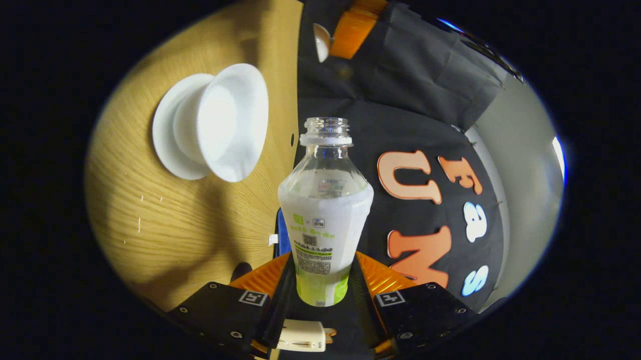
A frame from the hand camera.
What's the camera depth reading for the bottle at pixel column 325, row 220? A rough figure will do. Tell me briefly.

8 cm.

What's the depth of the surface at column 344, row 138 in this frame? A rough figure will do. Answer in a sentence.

It's 9 cm away.

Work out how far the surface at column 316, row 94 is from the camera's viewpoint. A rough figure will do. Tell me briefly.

Somewhere near 71 cm.

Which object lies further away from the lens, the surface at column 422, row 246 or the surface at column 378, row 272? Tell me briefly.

The surface at column 422, row 246.

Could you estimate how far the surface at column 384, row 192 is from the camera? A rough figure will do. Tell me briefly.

Approximately 57 cm.

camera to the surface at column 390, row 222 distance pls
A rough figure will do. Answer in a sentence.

The surface at column 390, row 222 sits about 52 cm away.

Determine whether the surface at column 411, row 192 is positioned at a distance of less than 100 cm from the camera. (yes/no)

yes

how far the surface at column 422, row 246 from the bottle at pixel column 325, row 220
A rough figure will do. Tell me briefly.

About 59 cm apart.

